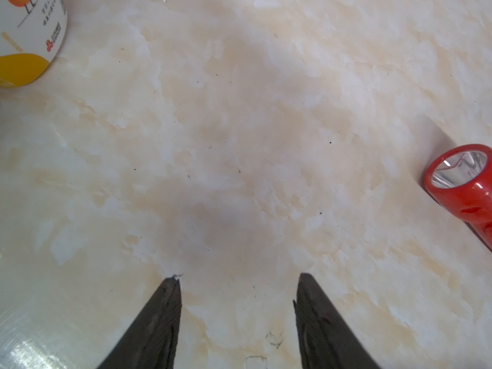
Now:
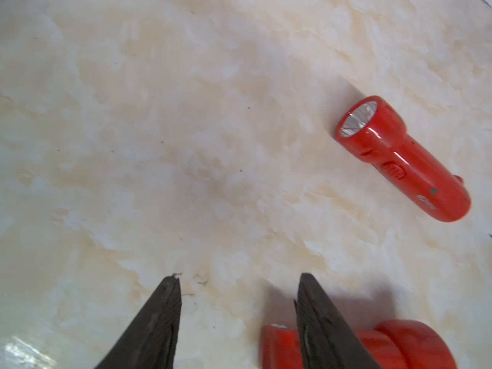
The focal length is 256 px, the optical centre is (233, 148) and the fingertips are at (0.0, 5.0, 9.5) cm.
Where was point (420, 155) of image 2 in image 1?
out of view
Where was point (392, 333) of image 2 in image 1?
out of view
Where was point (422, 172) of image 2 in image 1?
out of view
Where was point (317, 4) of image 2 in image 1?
[401, 38]
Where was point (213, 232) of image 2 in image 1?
[289, 283]
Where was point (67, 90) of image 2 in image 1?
[148, 106]
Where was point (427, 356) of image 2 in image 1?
out of view
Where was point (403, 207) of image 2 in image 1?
out of view
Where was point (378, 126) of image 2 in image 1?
[489, 182]
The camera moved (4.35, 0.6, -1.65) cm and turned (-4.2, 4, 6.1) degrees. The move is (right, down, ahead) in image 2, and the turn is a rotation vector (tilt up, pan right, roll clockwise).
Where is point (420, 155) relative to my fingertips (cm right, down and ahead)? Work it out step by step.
In image 1: out of view, so can't triangulate
Depth ≈ 20.0 cm
Right of the camera = (x − centre x) × depth / focal length = (420 − 233) × 20.0 / 256 = 14.6 cm
Down from the camera = (y − centre y) × depth / focal length = (155 − 148) × 20.0 / 256 = 0.5 cm
From the fingertips = (right, down, depth) − fingertips = (14.6, 0.5, 20.0) − (0.0, 5.0, 9.5) = (14.6, -4.5, 10.5) cm
Between the fingers? no
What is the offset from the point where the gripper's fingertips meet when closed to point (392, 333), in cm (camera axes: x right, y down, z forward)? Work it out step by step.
In image 1: out of view, so can't triangulate
Depth ≈ 17.0 cm
Right of the camera ≈ 10.6 cm
Down from the camera ≈ 11.5 cm
From the fingertips = (right, down, depth) − fingertips = (10.6, 11.5, 17.0) − (0.0, 5.0, 9.5) = (10.6, 6.5, 7.5) cm
Between the fingers? no
